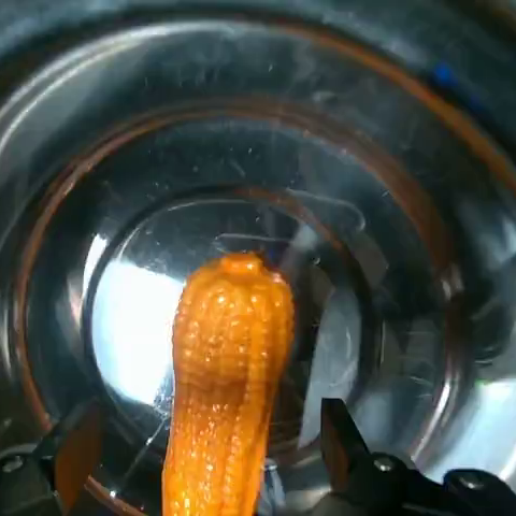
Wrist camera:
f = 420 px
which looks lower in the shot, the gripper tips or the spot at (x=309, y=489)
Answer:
the spot at (x=309, y=489)
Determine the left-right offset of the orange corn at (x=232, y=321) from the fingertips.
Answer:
0.007 m to the right
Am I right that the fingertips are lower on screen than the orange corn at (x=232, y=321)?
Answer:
yes
